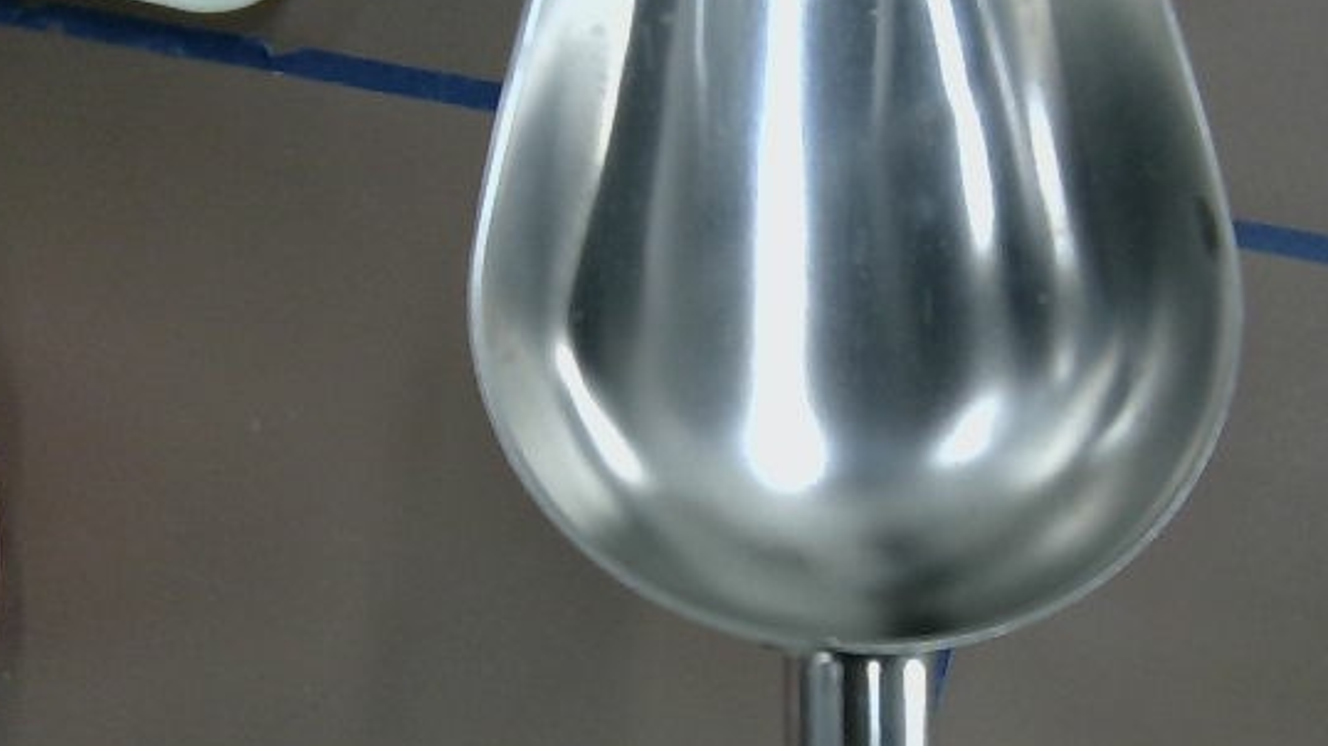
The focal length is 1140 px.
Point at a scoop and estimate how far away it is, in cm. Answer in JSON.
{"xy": [860, 282], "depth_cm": 13.4}
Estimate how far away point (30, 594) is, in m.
0.41
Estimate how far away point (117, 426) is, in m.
0.40
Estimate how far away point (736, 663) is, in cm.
43.5
